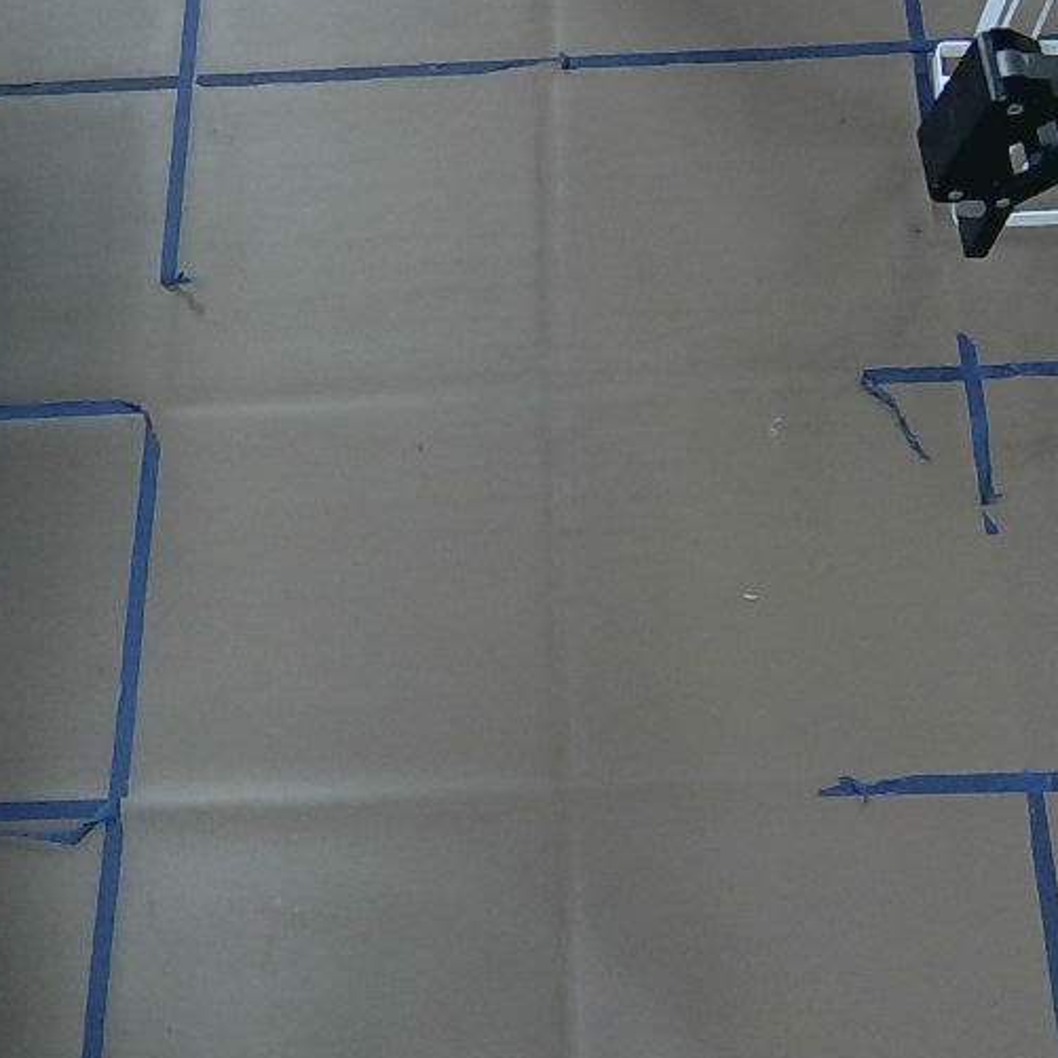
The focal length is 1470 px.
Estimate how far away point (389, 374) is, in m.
0.899
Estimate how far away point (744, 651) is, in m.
0.813
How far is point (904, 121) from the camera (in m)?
0.948
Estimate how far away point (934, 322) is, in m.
0.893
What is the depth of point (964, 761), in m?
0.781
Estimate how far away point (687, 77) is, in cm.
97.8
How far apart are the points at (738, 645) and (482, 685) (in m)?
0.143
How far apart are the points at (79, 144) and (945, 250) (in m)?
0.566
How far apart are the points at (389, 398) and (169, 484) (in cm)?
13.9
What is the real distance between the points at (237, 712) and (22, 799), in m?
0.123
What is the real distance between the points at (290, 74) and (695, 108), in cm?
27.2
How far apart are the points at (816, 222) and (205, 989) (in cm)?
56.4
